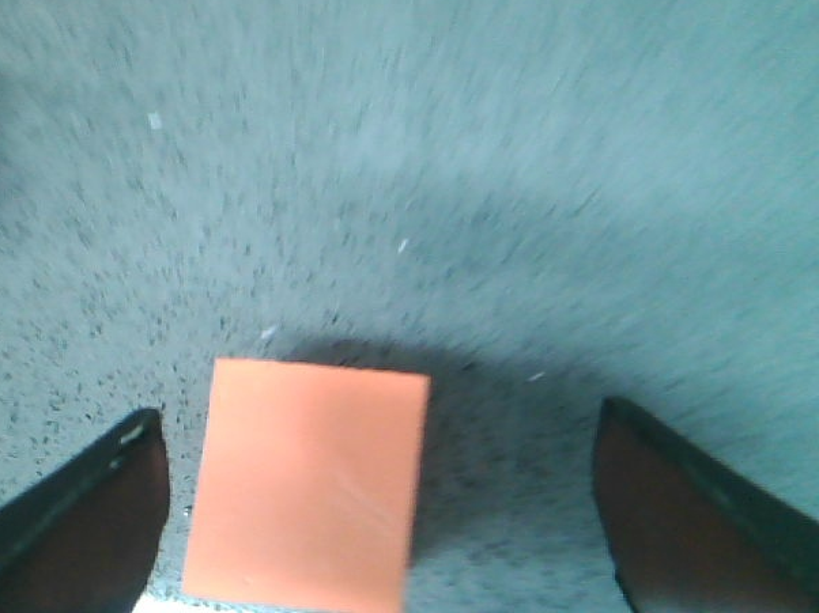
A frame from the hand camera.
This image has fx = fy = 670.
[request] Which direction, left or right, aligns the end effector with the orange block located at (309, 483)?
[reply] The orange block located at (309, 483) is positioned to the gripper's left.
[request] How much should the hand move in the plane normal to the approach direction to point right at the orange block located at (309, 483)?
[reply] To line the gripper up with the orange block located at (309, 483) in its own frame, it should move 22 millimetres left and 43 millimetres down.
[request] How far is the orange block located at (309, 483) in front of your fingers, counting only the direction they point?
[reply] Along the tool axis, the orange block located at (309, 483) sits beyond the tool tip by 47 millimetres.
